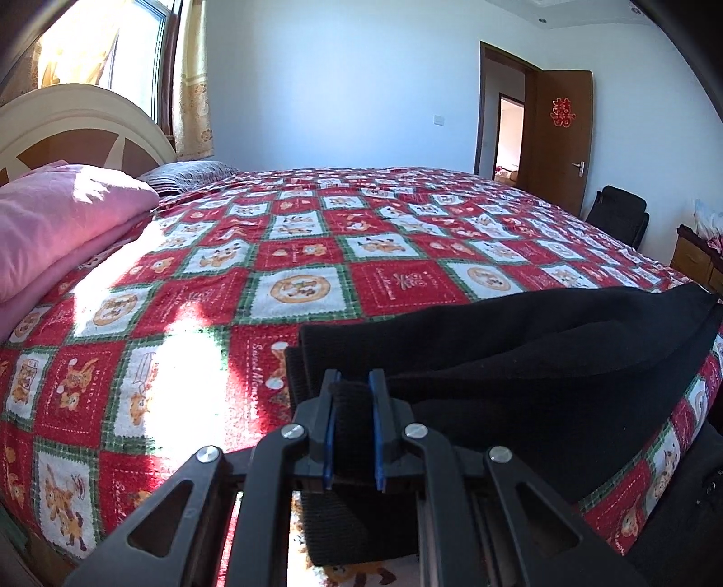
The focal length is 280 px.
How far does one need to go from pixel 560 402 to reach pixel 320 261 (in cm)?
24.4

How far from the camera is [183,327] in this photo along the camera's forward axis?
0.603ft

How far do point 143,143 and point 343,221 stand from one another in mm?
1251

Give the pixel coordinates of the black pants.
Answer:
[519,356]

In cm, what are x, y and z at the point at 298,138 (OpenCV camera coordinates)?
(-44.8, -140.5, 195.0)

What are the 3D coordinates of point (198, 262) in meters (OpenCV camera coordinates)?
(-0.179, -0.053, 0.282)

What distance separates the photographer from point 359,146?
6.822ft

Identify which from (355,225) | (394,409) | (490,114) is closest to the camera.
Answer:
(394,409)

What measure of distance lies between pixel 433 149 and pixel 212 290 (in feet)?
8.442

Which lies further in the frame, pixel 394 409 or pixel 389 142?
pixel 389 142

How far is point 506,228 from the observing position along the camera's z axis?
48.5cm

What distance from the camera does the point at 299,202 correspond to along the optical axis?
534mm

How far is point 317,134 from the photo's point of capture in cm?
196.4

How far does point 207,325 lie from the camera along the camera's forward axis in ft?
0.612

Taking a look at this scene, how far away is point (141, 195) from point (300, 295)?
567 millimetres

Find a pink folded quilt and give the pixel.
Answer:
(58,217)

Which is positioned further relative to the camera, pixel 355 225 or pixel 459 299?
pixel 355 225

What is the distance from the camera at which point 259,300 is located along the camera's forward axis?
21.8 centimetres

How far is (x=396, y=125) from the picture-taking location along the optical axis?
2013 millimetres
